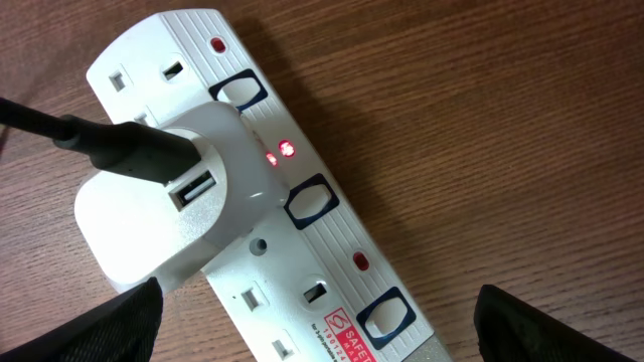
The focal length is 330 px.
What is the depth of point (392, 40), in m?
0.152
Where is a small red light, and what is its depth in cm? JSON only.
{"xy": [217, 44], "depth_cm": 14.1}
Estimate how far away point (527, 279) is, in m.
0.140
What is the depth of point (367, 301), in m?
0.126
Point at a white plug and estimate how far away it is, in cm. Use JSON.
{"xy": [157, 227], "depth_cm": 10.1}
